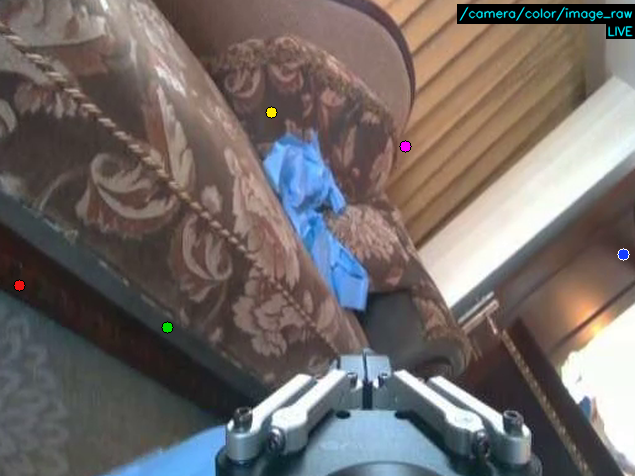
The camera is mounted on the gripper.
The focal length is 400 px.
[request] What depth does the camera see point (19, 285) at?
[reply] The camera is 73.7 cm from point (19, 285).
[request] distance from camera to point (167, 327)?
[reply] Depth: 90.5 cm.
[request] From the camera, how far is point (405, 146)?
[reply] Roughly 290.0 cm from the viewpoint.
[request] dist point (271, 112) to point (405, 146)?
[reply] 177.5 cm or so.
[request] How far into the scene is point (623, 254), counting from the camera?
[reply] It's 246.6 cm away.
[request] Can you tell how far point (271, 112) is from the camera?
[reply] Somewhere near 132.6 cm.
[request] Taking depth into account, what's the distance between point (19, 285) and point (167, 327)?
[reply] Best guess: 27.1 cm.
